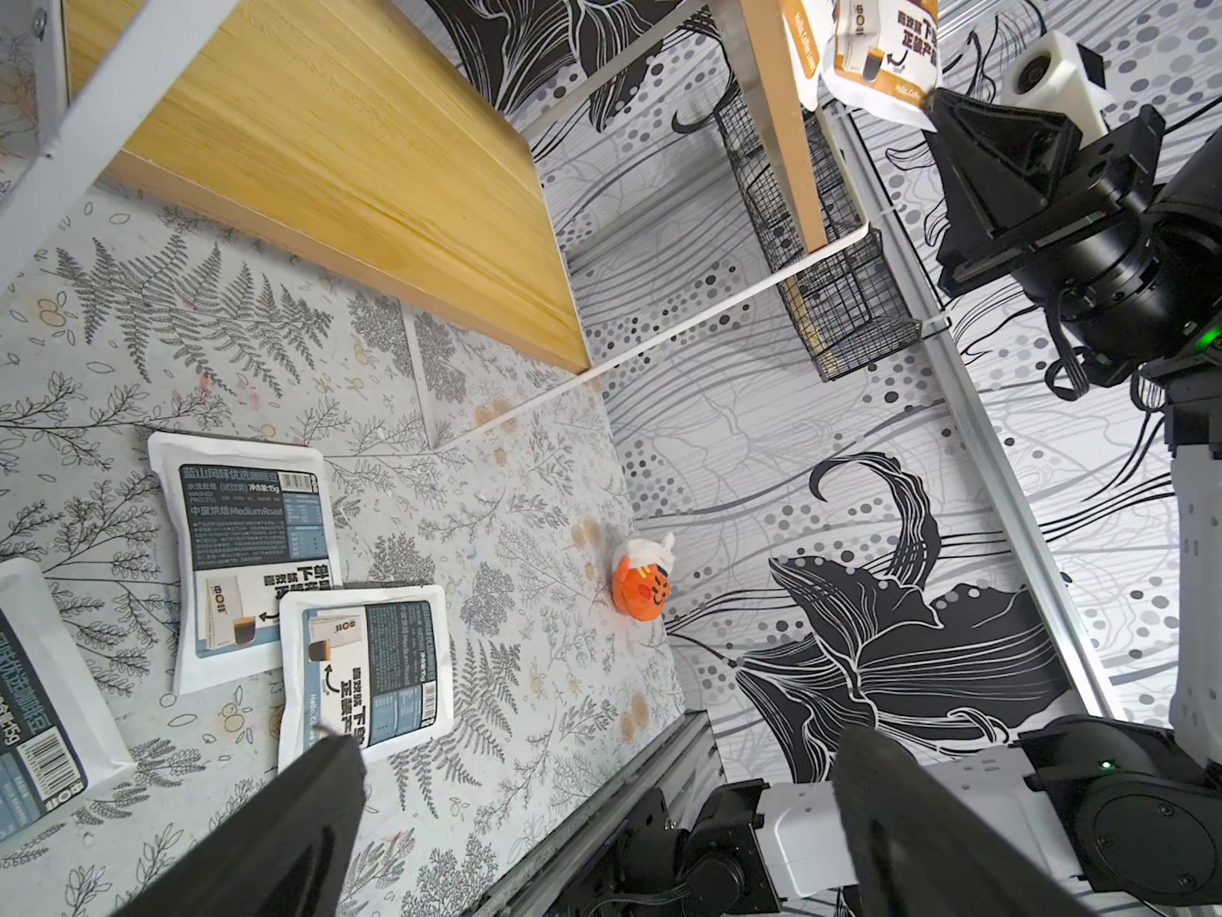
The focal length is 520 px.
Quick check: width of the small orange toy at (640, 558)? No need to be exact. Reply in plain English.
The breadth of the small orange toy at (640, 558) is about 3 in.
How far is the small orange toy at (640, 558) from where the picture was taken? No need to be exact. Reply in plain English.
In this image, the depth of the small orange toy at (640, 558) is roughly 25 in.
